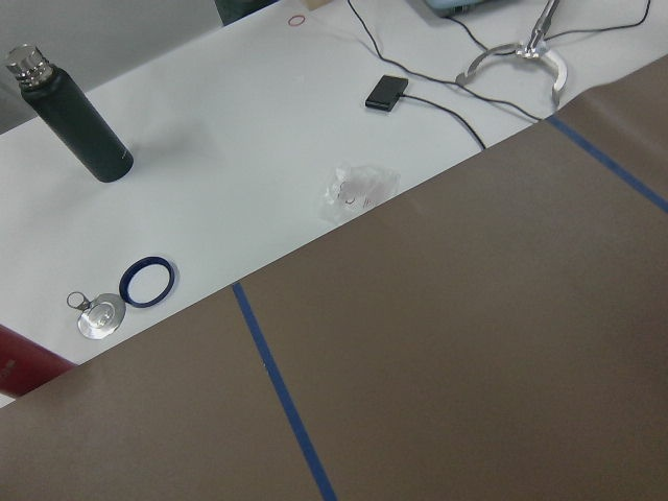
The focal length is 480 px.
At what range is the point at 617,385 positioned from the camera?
38.3 centimetres

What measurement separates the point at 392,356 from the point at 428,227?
14.4cm

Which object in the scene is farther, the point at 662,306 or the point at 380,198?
the point at 380,198

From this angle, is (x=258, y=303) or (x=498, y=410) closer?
(x=498, y=410)

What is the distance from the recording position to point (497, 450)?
1.233ft

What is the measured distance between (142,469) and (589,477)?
0.364 m

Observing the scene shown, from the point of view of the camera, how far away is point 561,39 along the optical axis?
769 millimetres

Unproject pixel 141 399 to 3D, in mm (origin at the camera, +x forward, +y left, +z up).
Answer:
(463, 184, -140)

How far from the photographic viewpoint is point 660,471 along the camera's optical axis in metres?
0.346

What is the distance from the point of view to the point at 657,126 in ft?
1.676

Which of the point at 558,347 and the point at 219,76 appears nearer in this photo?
the point at 558,347

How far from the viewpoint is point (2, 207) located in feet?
2.721

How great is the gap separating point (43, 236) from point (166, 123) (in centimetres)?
27.8

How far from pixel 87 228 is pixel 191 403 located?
1.434ft

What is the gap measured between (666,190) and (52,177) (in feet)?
2.948

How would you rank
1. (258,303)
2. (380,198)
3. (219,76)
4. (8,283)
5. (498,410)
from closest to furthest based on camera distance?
(498,410), (258,303), (380,198), (8,283), (219,76)

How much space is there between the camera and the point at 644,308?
412mm

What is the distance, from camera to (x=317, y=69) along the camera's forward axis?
85.8 cm

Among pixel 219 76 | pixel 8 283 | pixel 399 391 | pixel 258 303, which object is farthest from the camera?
pixel 219 76

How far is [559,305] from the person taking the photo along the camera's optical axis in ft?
1.405

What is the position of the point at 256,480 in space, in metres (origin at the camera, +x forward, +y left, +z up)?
(0.402, 0.065, -0.189)

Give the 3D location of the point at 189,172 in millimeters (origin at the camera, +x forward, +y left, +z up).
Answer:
(778, 232, 128)

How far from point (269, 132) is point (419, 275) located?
43.0cm
